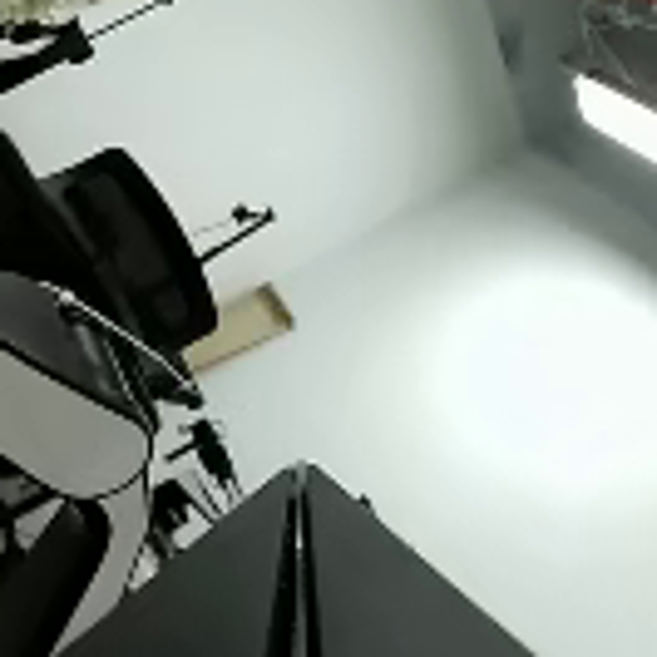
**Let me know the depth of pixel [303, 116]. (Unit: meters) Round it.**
Roughly 4.52 meters

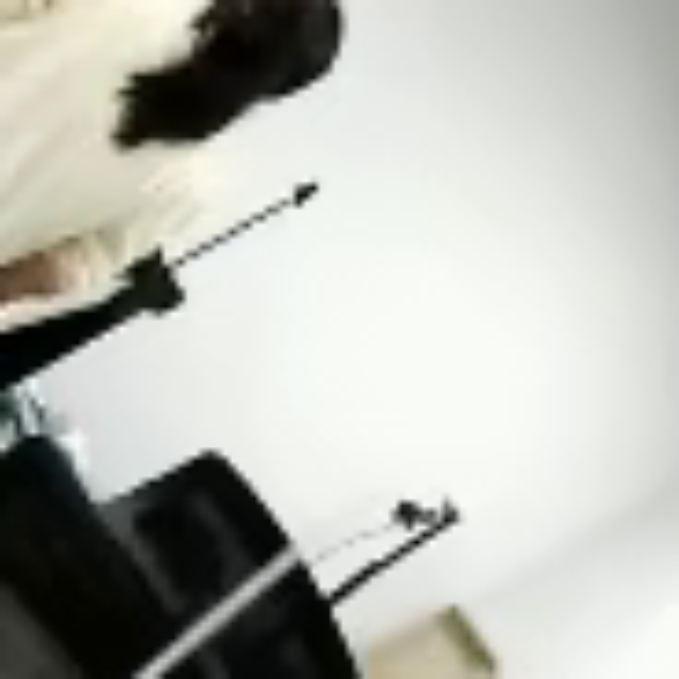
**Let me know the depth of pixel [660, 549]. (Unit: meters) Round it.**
Roughly 4.72 meters

